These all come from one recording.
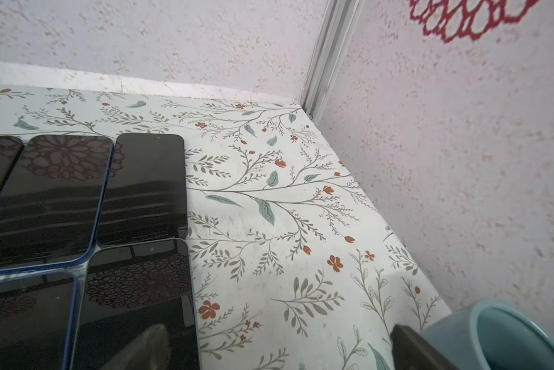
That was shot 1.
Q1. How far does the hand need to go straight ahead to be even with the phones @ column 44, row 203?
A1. about 11.8 cm

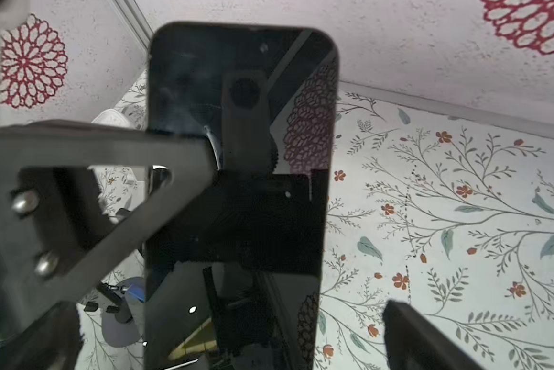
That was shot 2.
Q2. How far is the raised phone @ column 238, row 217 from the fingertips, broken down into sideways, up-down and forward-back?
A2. 0.2 cm right; 0.4 cm up; 4.0 cm forward

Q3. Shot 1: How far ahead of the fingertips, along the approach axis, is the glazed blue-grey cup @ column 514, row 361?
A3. about 4.7 cm

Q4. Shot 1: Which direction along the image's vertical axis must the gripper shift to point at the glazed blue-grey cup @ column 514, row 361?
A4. down

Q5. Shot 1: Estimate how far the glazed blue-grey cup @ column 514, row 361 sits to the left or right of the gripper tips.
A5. 17.4 cm right

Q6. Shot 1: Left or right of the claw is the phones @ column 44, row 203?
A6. left

